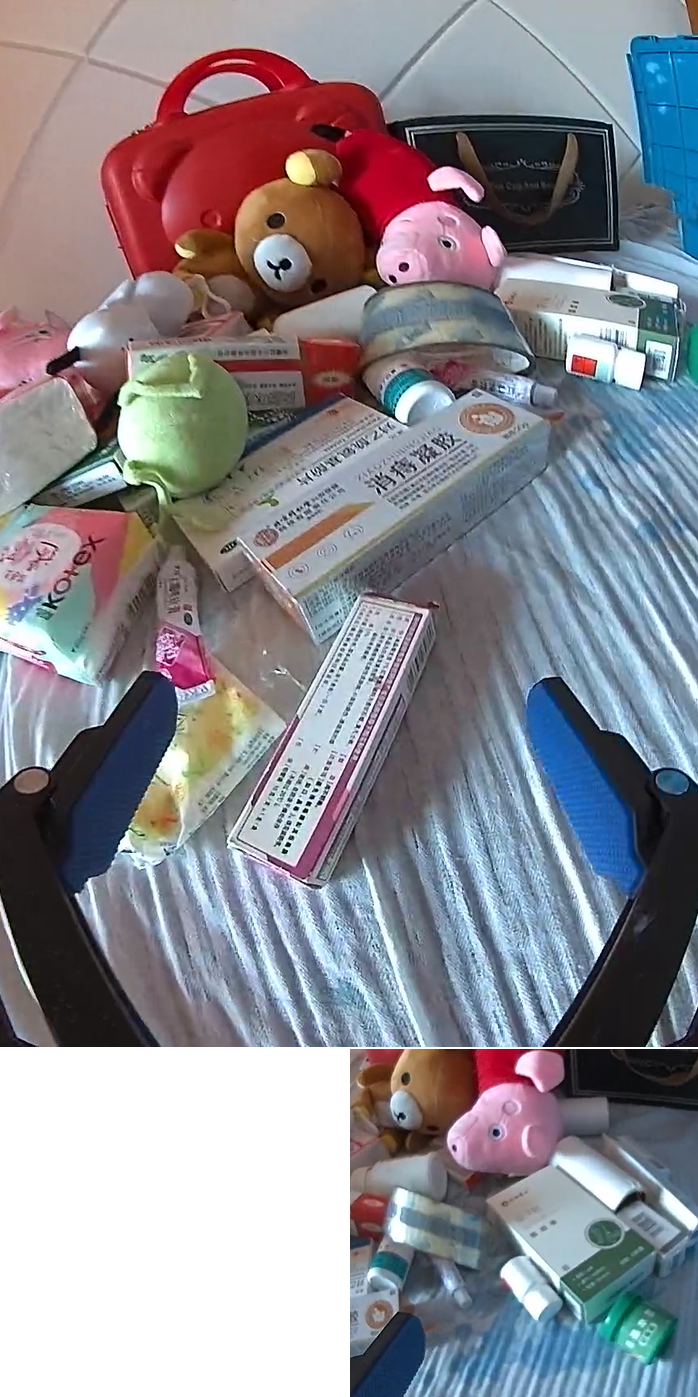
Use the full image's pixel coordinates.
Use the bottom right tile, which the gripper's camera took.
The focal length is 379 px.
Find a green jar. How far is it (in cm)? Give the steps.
Pixel: (637, 1330)
Opposite edges: (623, 1349), (652, 1304)
Size in the image = √((652 - 623)² + (1349 - 1304)²) = 54 px
True size ≈ 3.6 cm
Distance = focal length × true size / size in the image = 379 × 3.6 / 54 = 25.3 cm
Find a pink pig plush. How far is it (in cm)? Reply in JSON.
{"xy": [508, 1122], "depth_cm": 34.5}
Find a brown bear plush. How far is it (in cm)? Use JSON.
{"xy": [429, 1082], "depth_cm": 36.3}
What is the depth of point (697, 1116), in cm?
46.8
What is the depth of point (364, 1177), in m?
0.354
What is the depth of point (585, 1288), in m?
0.267
